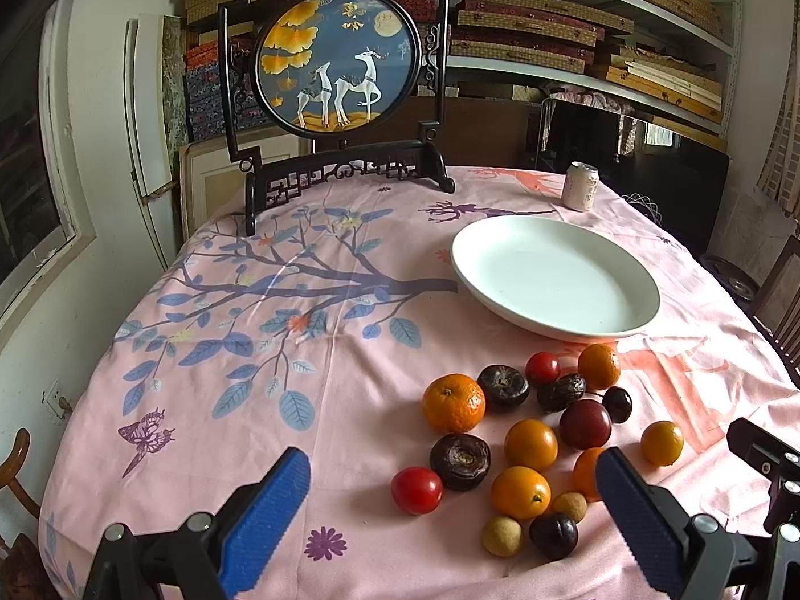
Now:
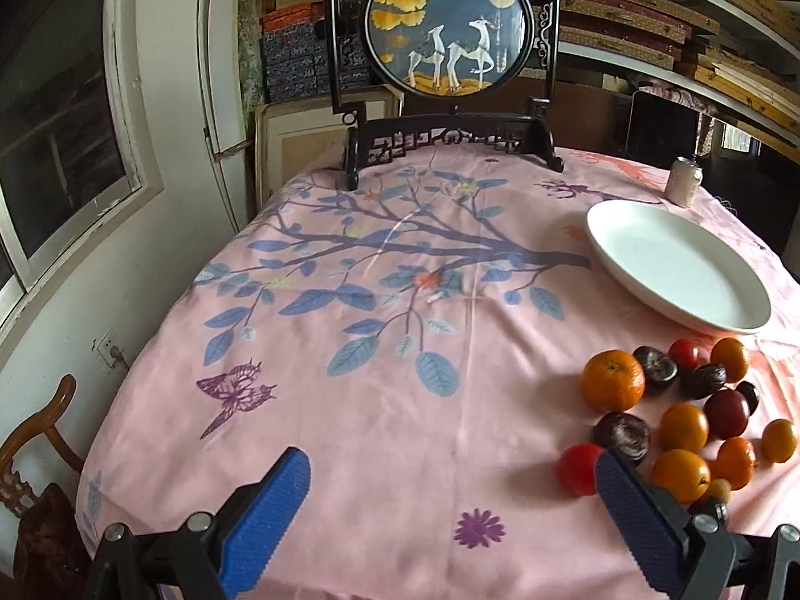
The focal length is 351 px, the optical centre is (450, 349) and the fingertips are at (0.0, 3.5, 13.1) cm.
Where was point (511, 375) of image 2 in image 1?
[360, 406]
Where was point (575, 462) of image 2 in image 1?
[406, 485]
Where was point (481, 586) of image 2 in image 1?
[322, 593]
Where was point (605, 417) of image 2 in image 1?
[441, 440]
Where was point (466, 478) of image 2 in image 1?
[316, 501]
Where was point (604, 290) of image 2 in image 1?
[469, 312]
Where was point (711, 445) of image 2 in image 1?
[568, 457]
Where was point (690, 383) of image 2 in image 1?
[545, 397]
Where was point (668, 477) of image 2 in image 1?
[501, 495]
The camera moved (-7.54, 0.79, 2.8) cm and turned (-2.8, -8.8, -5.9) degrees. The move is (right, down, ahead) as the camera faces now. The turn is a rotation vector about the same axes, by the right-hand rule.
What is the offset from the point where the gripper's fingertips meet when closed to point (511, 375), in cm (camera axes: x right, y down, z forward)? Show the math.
Same point in image 1: (360, 406)
Lens distortion: small
Corrected for the turn = (360, 406) rotated by (2.8, 8.8, 5.9) degrees = (412, 381)
Shift in x = 412 − 511 = -99 px
Pixels from centre = 412 − 450 = -38 px
Depth = (focal length × move right − pixels from centre × move ahead) ÷ shift = (351 × (-7.54) − (-38) × 2.8) ÷ (-99) = (-2646.54 − (-106.4)) ÷ (-99) = -2540.14 ÷ (-99) = 25.7 cm
Right of the camera = (x − centre x) × depth ÷ focal length = (511 − 450) × 25.7 ÷ 351 = 4.5 cm
Down from the camera = (y − centre y) × depth ÷ focal length = (375 − 349) × 25.7 ÷ 351 = 1.9 cm
Offset = (right, down, depth) − fingertips = (4.5, 1.9, 25.7) − (0.0, 3.5, 13.1) = (4.5, -1.6, 12.6) cm
Between the fingers? no
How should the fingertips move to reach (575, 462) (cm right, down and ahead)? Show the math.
Same point in image 1: (406, 485)
Lens distortion: too large to triangulate
Estimated depth ≈ 17.8 cm
Right of the camera ≈ 6.9 cm
Down from the camera ≈ 6.3 cm
Offset = (right, down, depth) − fingertips = (6.9, 6.3, 17.8) − (0.0, 3.5, 13.1) = (6.9, 2.8, 4.7) cm
Between the fingers? no
